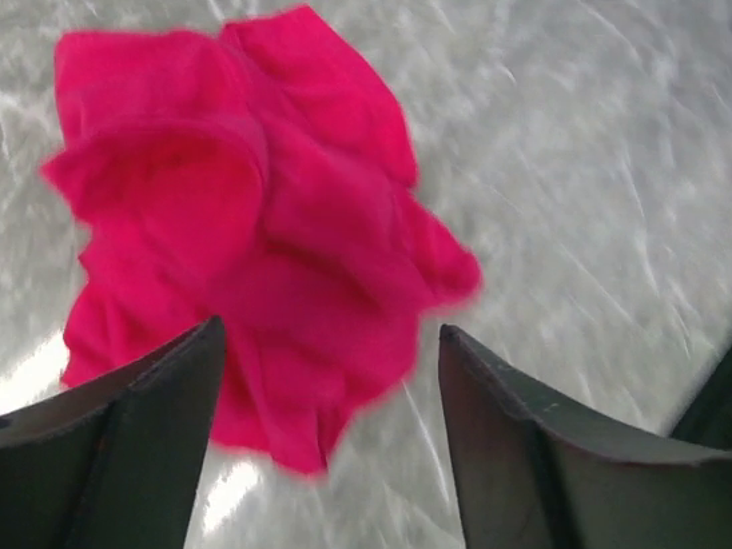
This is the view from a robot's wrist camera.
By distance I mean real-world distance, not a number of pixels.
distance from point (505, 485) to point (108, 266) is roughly 20 cm
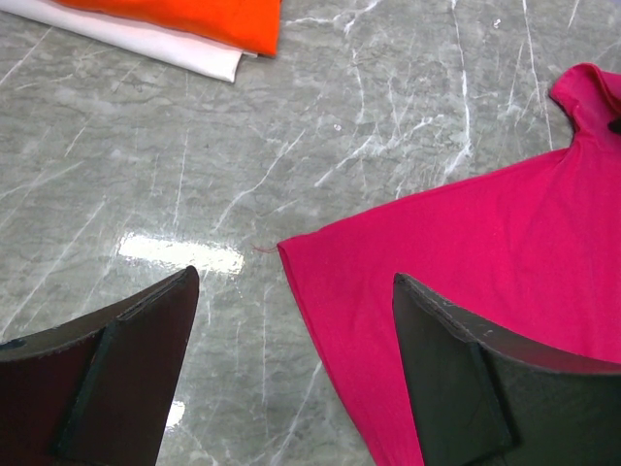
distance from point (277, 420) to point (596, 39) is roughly 59 cm
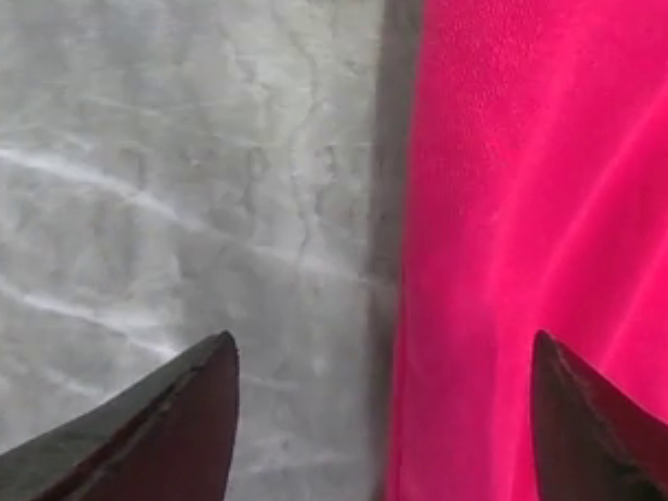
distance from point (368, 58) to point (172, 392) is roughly 7 cm
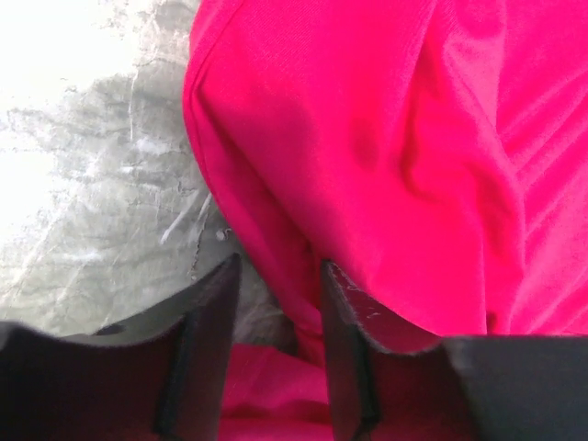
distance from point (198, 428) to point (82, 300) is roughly 7 cm
